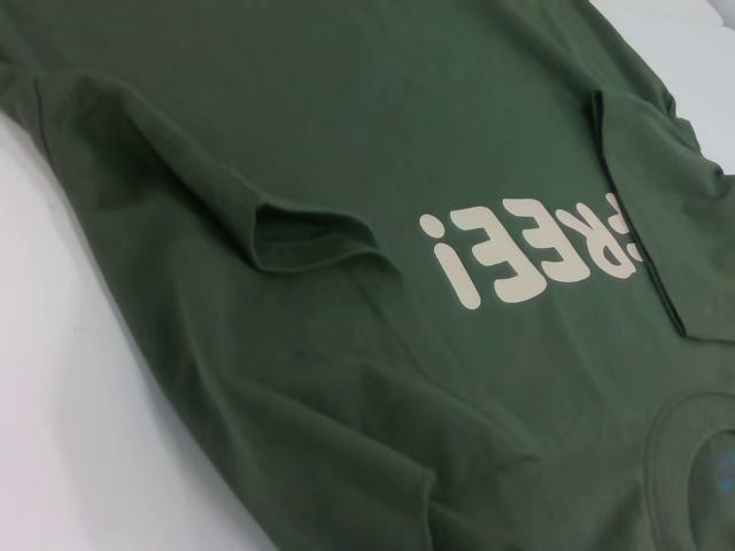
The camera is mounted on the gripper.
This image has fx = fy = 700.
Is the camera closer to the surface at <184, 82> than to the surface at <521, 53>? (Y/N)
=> Y.
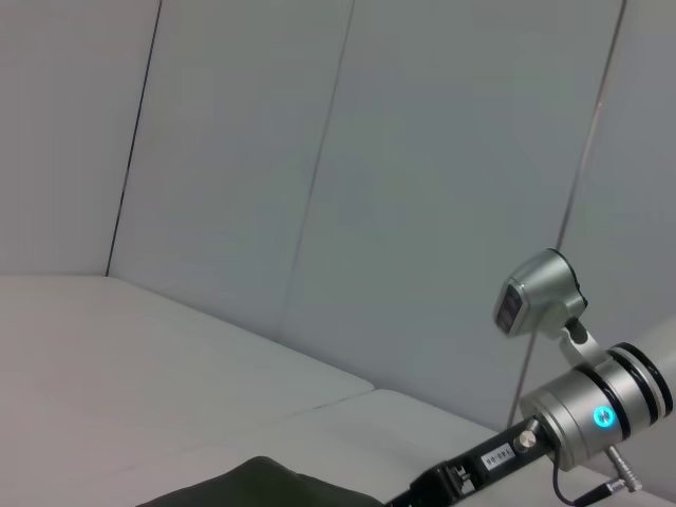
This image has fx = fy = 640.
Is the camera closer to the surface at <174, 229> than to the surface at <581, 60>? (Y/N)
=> N.
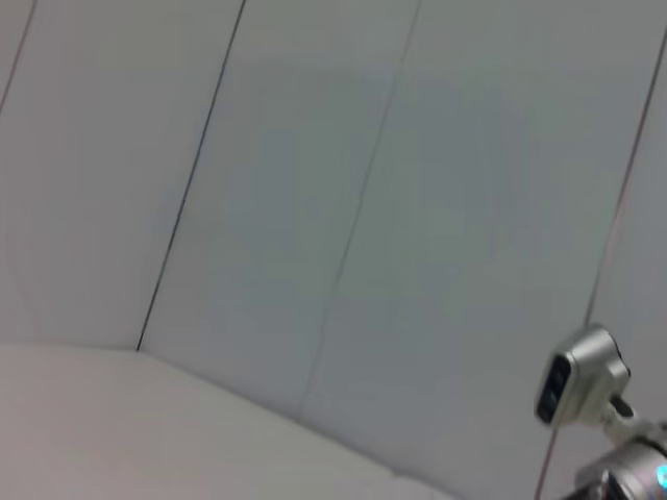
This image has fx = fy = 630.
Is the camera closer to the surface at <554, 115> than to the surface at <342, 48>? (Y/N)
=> Y.
